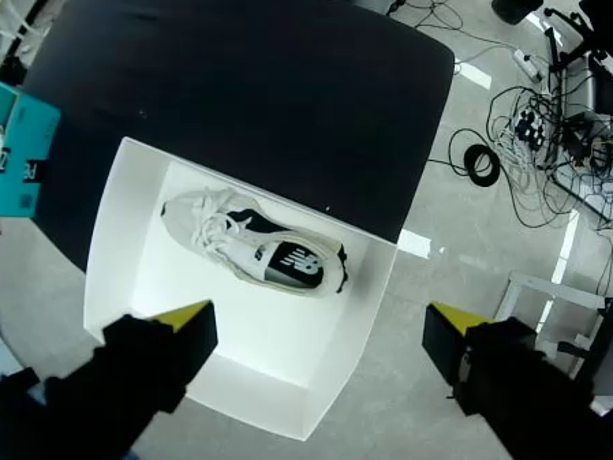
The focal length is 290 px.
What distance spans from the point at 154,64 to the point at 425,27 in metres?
1.328

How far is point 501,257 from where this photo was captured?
3.801ft

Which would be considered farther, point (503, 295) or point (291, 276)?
point (503, 295)

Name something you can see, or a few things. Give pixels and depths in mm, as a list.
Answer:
- white box (133, 240): 427 mm

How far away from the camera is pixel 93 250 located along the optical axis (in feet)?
1.079

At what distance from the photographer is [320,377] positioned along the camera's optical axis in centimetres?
42.2

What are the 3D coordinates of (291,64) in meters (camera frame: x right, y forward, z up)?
(-0.028, 0.435, 0.281)

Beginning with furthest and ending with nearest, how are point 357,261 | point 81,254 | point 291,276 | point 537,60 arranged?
1. point 537,60
2. point 81,254
3. point 357,261
4. point 291,276

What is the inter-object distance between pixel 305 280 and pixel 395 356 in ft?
3.456

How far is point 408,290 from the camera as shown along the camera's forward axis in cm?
119.9

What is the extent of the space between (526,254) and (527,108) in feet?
2.492

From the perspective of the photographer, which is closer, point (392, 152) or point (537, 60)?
point (392, 152)

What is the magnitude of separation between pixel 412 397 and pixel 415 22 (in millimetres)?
1933

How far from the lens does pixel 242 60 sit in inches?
17.31

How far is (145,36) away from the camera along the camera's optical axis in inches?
17.72

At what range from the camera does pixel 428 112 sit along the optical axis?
16.66 inches

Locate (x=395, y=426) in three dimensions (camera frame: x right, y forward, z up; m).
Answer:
(0.463, 1.244, -1.080)

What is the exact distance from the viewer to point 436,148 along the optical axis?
1.155 m
